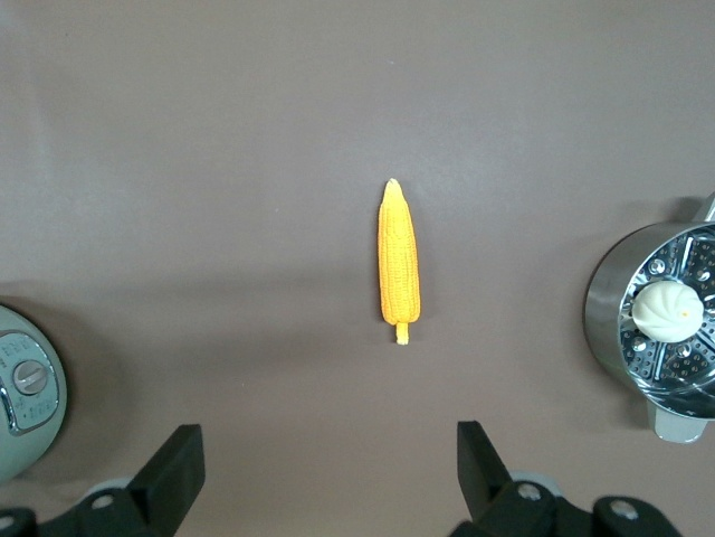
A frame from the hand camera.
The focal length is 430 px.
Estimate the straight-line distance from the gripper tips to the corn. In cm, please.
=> 37.5
